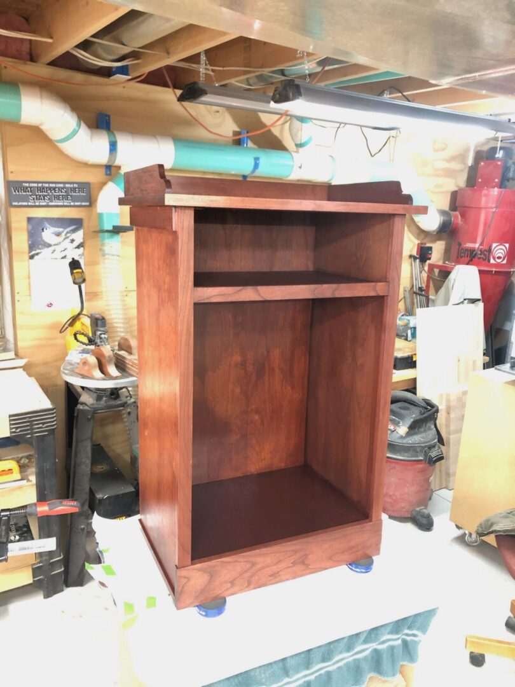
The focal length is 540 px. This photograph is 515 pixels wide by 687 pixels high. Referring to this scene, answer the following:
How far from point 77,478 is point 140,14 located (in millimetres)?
1817

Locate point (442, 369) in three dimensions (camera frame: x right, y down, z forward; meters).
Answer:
(1.12, 0.16, 3.28)

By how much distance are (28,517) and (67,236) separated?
1.29 metres

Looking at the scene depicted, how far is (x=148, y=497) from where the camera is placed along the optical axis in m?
1.20

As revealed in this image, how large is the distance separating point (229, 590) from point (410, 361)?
247 centimetres

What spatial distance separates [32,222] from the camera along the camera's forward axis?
249cm

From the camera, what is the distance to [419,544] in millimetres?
1219

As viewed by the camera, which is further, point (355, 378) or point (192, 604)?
point (355, 378)

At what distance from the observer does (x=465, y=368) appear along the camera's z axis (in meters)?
3.40

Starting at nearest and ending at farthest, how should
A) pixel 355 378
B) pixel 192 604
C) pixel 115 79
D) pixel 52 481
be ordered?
1. pixel 192 604
2. pixel 355 378
3. pixel 52 481
4. pixel 115 79

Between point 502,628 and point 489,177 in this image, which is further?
point 489,177

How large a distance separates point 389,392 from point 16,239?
2033 millimetres

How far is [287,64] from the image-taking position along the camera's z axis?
2330 millimetres

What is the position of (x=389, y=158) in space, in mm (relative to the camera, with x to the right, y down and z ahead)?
(919, -1291, 3760)

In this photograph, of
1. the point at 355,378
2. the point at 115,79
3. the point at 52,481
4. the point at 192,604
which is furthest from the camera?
the point at 115,79

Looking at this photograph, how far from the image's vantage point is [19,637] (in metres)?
2.09

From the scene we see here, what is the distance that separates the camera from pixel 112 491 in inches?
92.2

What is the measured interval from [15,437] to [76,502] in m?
0.38

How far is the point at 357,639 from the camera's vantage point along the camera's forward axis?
1.06m

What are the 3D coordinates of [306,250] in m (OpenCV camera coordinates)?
(0.12, -0.22, 1.30)

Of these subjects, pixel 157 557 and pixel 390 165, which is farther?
pixel 390 165

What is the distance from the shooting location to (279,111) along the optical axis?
2428mm

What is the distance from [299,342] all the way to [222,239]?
0.32 m
